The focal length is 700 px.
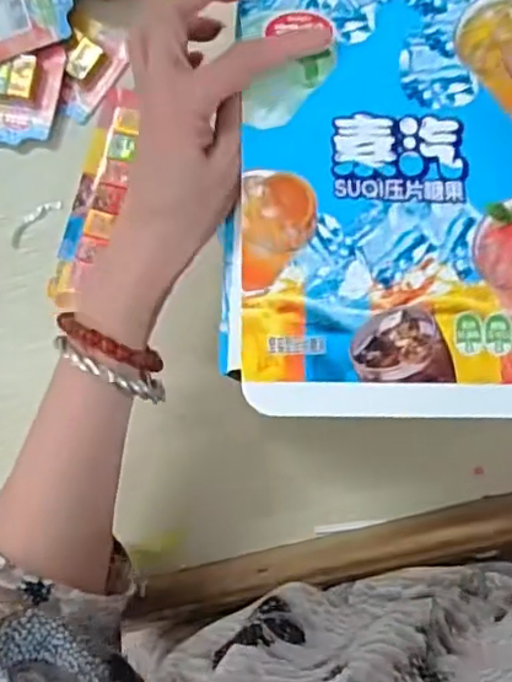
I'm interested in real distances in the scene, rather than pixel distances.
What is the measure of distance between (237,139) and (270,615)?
0.729 feet

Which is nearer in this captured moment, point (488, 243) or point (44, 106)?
point (488, 243)

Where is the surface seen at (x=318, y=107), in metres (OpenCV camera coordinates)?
(0.029, -0.110, 0.331)

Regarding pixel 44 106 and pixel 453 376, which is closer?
pixel 453 376

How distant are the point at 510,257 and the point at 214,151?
0.147 m

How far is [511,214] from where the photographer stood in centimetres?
33.7

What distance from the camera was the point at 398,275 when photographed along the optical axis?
12.89 inches

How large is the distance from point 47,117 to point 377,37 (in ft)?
0.714

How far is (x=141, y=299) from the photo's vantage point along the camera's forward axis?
0.327 meters

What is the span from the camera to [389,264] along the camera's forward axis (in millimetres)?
327

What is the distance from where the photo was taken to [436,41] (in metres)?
0.343

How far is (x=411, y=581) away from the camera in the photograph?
14.77 inches

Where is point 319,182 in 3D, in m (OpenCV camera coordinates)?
(0.030, -0.074, 0.328)

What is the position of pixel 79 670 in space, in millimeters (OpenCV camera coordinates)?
(-76, 141, 294)

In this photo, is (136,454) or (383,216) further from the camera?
(136,454)

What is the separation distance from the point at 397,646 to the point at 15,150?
366 millimetres

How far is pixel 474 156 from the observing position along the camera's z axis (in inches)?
13.33

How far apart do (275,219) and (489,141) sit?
0.361ft

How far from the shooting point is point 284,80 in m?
0.331

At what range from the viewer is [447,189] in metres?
0.335

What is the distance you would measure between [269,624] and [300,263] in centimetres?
16.4
